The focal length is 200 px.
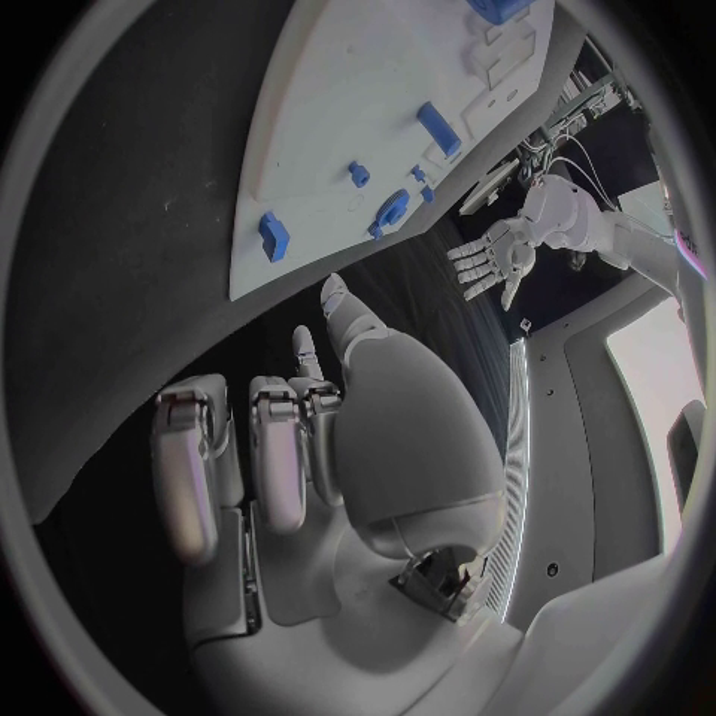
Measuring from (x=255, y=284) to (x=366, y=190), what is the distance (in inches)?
5.76

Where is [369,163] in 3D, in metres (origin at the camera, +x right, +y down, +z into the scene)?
(0.015, -0.137, 0.146)

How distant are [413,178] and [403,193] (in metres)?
0.026

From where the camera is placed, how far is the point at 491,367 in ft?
5.670

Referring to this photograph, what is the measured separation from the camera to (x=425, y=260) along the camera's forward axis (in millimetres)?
1373

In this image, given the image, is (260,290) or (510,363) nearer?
(260,290)

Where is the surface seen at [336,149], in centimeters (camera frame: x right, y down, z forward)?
(-1.0, -11.2, 10.8)

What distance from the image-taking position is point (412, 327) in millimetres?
1022

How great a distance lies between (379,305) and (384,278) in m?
0.155

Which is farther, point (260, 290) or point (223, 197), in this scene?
point (260, 290)

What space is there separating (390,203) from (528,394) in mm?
2636

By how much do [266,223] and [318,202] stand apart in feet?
0.182

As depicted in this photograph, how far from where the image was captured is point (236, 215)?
0.379 feet

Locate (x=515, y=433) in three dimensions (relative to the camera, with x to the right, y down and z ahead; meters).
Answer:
(1.698, 0.632, 1.626)

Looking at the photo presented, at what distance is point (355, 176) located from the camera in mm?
128

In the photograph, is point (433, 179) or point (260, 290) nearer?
point (260, 290)

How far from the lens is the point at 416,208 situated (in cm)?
38.4

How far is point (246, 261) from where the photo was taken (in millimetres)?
158

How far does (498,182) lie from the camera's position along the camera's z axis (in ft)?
3.683

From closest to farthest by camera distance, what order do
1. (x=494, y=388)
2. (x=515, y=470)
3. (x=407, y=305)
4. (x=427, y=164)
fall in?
(x=427, y=164) < (x=407, y=305) < (x=515, y=470) < (x=494, y=388)

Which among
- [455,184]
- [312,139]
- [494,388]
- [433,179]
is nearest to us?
[312,139]

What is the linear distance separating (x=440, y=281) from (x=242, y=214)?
157.8 centimetres

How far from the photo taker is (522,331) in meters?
2.520
